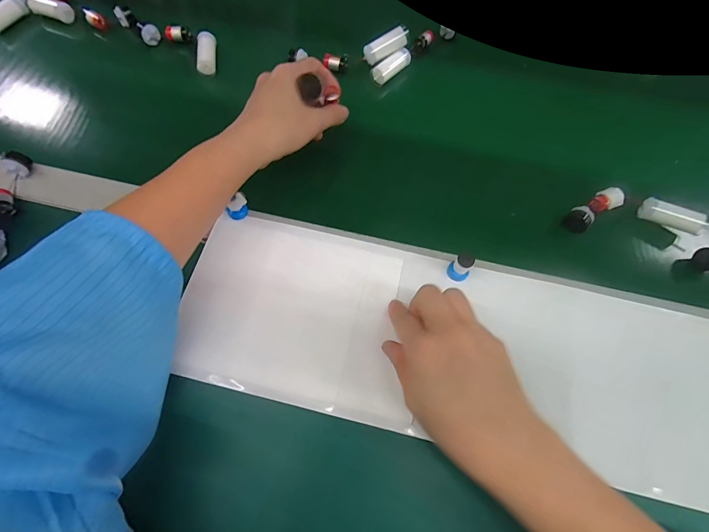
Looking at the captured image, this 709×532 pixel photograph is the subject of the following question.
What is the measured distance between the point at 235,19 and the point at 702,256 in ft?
2.646

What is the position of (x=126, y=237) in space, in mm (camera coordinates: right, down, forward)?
(-140, -17, 216)

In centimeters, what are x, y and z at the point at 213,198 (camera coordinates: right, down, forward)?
(-10.7, -5.1, 26.6)

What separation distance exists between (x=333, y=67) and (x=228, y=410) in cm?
38.5

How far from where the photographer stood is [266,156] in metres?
0.289

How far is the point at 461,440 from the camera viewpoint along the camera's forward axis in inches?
7.94

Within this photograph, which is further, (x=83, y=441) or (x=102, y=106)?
(x=102, y=106)

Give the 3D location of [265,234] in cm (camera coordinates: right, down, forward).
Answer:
(-8.5, -3.0, 33.3)

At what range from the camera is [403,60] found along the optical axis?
418mm

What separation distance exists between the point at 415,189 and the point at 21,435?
0.514m

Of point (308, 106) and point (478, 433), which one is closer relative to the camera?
point (478, 433)

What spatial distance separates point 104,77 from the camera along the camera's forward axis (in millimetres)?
531

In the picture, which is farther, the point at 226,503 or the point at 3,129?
the point at 3,129

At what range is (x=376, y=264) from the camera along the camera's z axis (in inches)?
12.54

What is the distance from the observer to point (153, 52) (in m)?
0.454

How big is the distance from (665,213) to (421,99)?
13.44 inches

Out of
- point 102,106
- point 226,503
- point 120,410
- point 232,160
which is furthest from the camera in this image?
point 102,106

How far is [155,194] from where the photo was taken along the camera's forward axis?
24.2 cm

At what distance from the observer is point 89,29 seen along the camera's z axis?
458mm

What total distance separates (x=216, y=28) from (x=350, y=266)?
0.613 meters

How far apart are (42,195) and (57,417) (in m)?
0.276

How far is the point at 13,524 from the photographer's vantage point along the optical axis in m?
0.147

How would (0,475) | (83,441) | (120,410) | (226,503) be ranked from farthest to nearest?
(226,503), (120,410), (83,441), (0,475)
